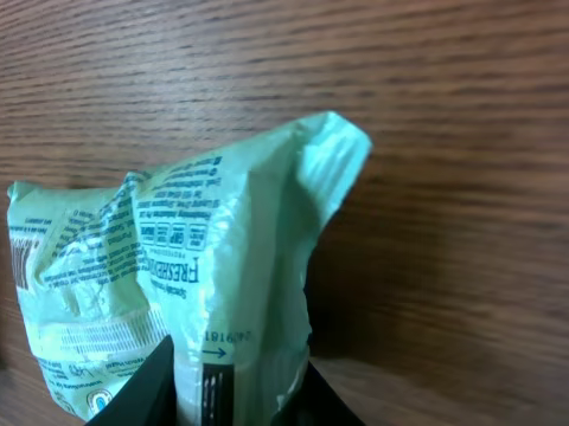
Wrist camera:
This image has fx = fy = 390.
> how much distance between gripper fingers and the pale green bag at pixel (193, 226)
about 1.7in
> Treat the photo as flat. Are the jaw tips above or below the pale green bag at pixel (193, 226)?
below
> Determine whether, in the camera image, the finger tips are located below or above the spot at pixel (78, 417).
above
